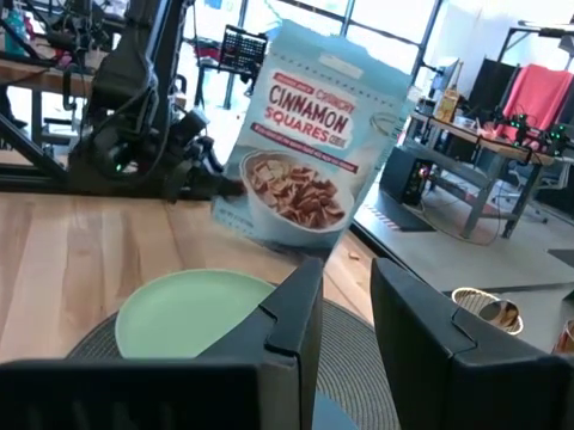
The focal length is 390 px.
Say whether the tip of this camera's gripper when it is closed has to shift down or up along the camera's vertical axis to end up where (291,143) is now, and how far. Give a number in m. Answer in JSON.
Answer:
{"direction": "up", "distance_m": 0.119}

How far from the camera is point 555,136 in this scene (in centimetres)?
327.9

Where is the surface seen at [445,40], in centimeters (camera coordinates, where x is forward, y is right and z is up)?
(477.7, 200.1, 221.2)

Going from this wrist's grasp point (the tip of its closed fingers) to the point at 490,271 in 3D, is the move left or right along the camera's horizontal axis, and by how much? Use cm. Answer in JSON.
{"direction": "right", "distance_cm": 148.9}

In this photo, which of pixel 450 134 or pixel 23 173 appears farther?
pixel 450 134

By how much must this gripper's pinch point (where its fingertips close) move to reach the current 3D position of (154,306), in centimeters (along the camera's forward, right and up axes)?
(34.1, -16.5, -8.3)

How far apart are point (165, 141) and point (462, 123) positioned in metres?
3.531

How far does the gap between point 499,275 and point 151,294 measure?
2883 millimetres

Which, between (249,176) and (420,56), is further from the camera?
(420,56)

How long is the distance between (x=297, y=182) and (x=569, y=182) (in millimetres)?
5070

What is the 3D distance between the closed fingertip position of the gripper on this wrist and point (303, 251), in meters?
0.513

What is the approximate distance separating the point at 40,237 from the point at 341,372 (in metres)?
0.427

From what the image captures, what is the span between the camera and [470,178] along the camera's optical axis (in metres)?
3.395

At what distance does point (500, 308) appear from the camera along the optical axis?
37.4 cm

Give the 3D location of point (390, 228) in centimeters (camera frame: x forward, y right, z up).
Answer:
(313.3, 84.3, -11.1)

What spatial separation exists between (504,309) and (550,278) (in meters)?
3.117

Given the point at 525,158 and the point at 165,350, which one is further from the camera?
the point at 525,158

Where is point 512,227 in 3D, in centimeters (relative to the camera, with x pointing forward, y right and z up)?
(354.6, 213.9, -11.9)

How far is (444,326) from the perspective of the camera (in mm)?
67

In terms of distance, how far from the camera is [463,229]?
3.436 m

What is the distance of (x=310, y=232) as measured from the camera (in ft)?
1.962

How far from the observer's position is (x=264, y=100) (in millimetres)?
546

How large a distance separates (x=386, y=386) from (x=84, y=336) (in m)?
0.321

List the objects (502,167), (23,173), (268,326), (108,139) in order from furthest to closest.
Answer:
(502,167) > (23,173) > (108,139) > (268,326)

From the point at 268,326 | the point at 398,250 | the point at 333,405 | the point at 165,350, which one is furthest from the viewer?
the point at 398,250

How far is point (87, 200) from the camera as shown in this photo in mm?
664

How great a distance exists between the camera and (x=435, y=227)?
334.6 centimetres
